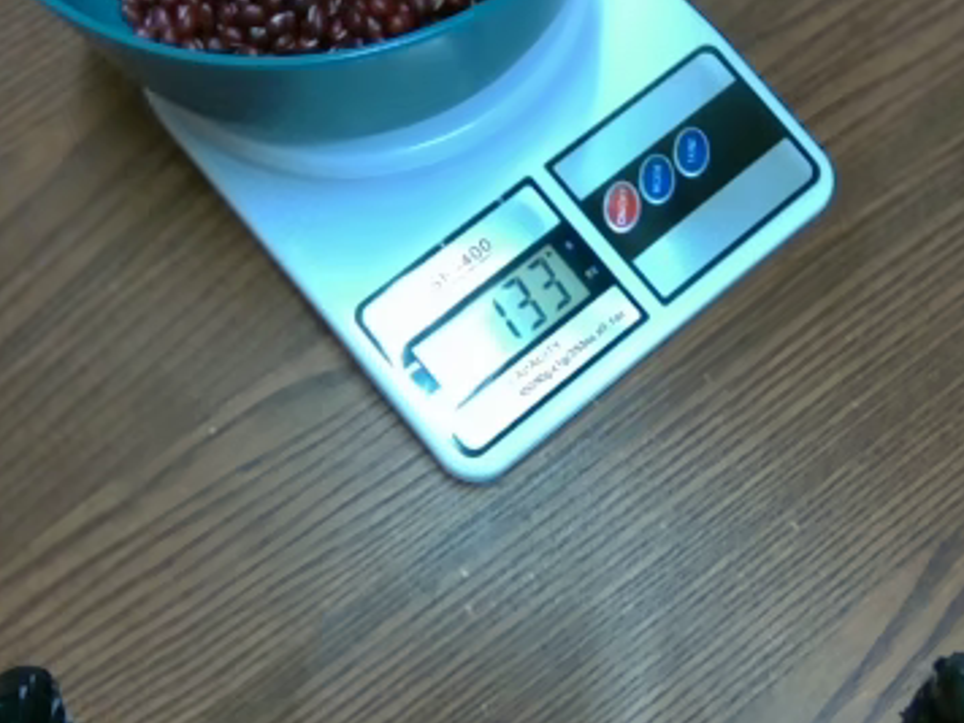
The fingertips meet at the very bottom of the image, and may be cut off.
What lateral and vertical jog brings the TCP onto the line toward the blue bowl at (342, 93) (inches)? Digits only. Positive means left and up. (1.4, 1.9)
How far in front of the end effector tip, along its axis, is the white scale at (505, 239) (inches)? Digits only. 7.3
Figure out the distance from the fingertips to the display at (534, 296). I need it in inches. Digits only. 7.0
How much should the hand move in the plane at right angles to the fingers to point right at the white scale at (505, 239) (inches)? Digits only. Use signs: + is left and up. (-0.1, 0.1)
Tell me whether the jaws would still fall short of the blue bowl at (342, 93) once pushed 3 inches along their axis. yes
